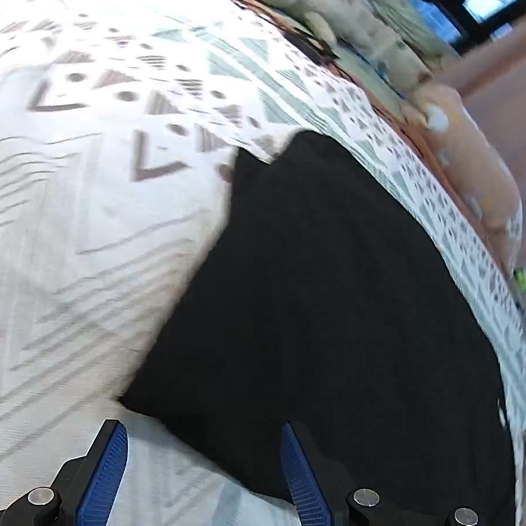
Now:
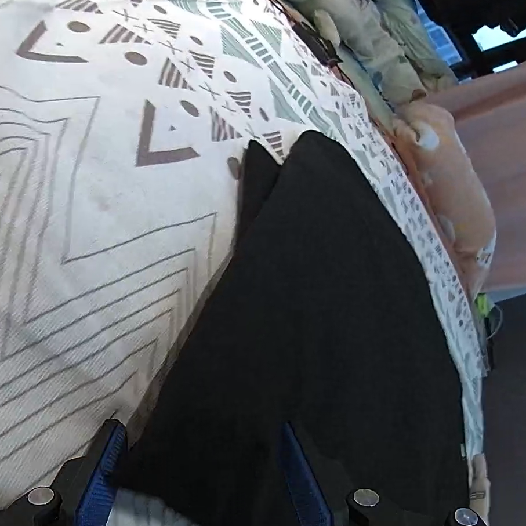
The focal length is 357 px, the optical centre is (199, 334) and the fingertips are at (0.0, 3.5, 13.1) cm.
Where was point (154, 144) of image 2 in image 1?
[147, 163]
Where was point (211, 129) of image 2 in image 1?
[199, 143]
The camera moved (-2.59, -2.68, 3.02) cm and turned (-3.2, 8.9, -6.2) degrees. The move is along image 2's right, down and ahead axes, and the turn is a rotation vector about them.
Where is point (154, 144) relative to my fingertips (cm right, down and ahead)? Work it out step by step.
Same point in image 1: (147, 163)
Lens distortion: significant, but it mostly cancels in the depth
Without the rotation = (147, 163) rotated by (3.2, -8.9, 6.2) degrees = (108, 124)
Shift in x = 108 - 154 = -46 px
Pixels from centre = 108 - 199 = -91 px
Depth = (focal length × move right - pixels from centre × move ahead) / shift = (357 × (-2.59) - (-91) × 3.02) / (-46) = (-924.63 - (-274.82)) / (-46) = -649.81 / (-46) = 14.1 cm
Right of the camera ≈ -2.0 cm
Down from the camera ≈ -8.4 cm
From the fingertips = (right, down, depth) - fingertips = (-2.0, -8.4, 14.1) - (0.0, 3.5, 13.1) = (-2.0, -11.9, 1.0) cm
Would closing now pinch that exact spot? no
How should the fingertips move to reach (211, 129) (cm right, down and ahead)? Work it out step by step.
Same point in image 1: (199, 143)
Lens distortion: significant, but it mostly cancels in the depth
Without the rotation = (199, 143) rotated by (3.2, -8.9, 6.2) degrees = (165, 113)
Shift in x = 165 - 211 = -46 px
Pixels from centre = 165 - 199 = -34 px
Depth = (focal length × move right - pixels from centre × move ahead) / shift = (357 × (-2.59) - (-34) × 3.02) / (-46) = (-924.63 - (-102.68)) / (-46) = -821.95 / (-46) = 17.9 cm
Right of the camera ≈ 0.7 cm
Down from the camera ≈ -11.7 cm
From the fingertips = (right, down, depth) - fingertips = (0.7, -11.7, 17.9) - (0.0, 3.5, 13.1) = (0.7, -15.2, 4.8) cm
Would closing now pinch that exact spot? no
